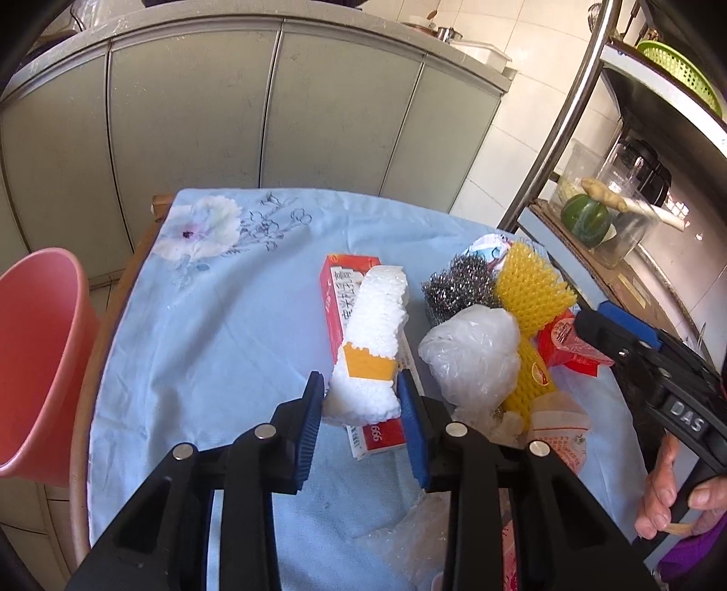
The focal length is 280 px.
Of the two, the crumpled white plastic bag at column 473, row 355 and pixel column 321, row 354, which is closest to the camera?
crumpled white plastic bag at column 473, row 355
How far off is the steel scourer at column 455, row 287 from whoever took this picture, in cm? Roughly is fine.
18
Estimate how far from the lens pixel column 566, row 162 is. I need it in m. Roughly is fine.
0.36
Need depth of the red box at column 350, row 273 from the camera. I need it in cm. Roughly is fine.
19
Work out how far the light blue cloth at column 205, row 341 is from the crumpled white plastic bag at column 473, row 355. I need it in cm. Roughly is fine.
16
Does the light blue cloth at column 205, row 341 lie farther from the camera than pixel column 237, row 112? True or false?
False
